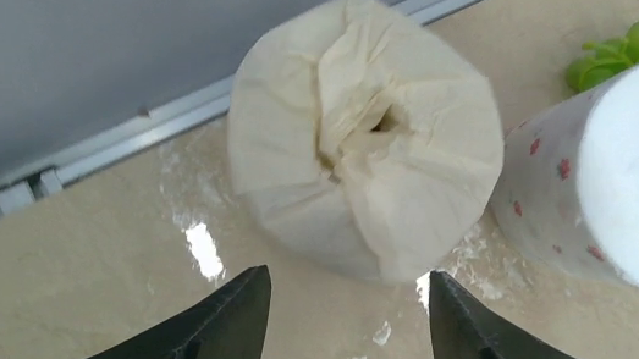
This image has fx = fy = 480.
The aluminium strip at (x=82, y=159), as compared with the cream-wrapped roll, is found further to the left in the image.
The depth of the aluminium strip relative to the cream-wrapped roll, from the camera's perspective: farther.
